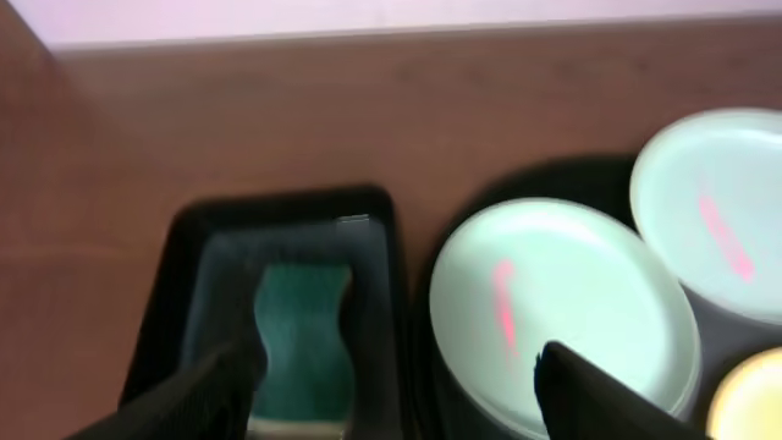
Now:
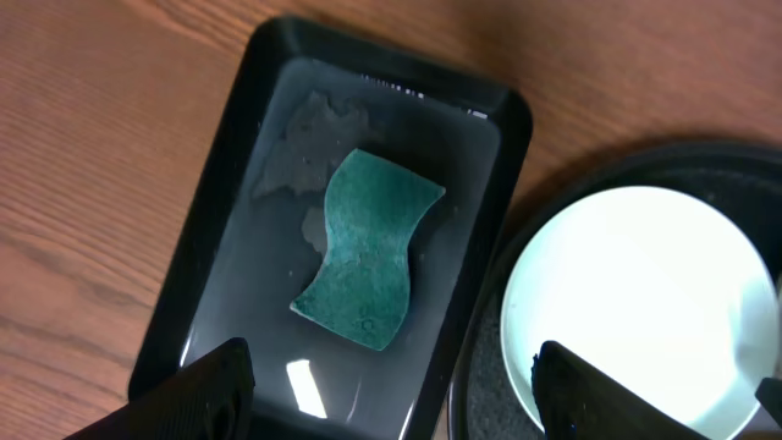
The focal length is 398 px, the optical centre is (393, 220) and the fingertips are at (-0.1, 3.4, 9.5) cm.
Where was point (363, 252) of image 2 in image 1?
[297, 342]
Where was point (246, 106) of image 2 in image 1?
[176, 276]
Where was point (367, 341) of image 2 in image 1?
[328, 417]
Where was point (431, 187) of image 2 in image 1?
[338, 270]
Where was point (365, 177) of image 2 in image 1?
[281, 283]
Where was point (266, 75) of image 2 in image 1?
[191, 253]
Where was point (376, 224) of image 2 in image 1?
[301, 314]
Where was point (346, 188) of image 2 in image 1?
[268, 298]
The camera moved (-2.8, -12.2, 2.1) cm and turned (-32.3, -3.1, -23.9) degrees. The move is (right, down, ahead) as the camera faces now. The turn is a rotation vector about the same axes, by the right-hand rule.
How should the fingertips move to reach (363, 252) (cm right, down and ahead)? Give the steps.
Same point in image 1: (297, 342)
Lens distortion: small
With the camera's turn undone = (297, 342) rotated by (32.3, 3.1, 23.9) degrees = (324, 72)
Disparity in y = 72 − 252 = -180 px
Pixels from centre = 72 − 220 = -148 px
Depth = (focal length × move down − pixels from centre × move ahead) / disparity = (398 × (-12.2) − (-148) × 2.1) / (-180) = (-4855.6 − (-310.8)) / (-180) = -4544.8 / (-180) = 25.2 cm
Right of the camera = (x − centre x) × depth / focal length = (363 − 393) × 25.2 / 398 = -1.9 cm
Down from the camera = (y − centre y) × depth / focal length = (252 − 220) × 25.2 / 398 = 2.0 cm
Offset = (right, down, depth) − fingertips = (-1.9, 2.0, 25.2) − (-0.1, 3.4, 9.5) = (-1.8, -1.4, 15.7) cm
Is that point where the fingertips would close? no
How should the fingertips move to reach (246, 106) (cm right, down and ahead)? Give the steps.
Same point in image 1: (176, 276)
Lens distortion: small
With the camera's turn undone = (176, 276) rotated by (32.3, 3.1, 23.9) degrees = (219, -57)
Disparity in y = -57 − 106 = -163 px
Pixels from centre = -57 − 220 = -277 px
Depth = (focal length × move down − pixels from centre × move ahead) / disparity = (398 × (-12.2) − (-277) × 2.1) / (-163) = (-4855.6 − (-581.7)) / (-163) = -4273.9 / (-163) = 26.2 cm
Right of the camera = (x − centre x) × depth / focal length = (246 − 393) × 26.2 / 398 = -9.7 cm
Down from the camera = (y − centre y) × depth / focal length = (106 − 220) × 26.2 / 398 = -7.5 cm
Offset = (right, down, depth) − fingertips = (-9.7, -7.5, 26.2) − (-0.1, 3.4, 9.5) = (-9.6, -10.9, 16.7) cm
Is that point where the fingertips would close? no
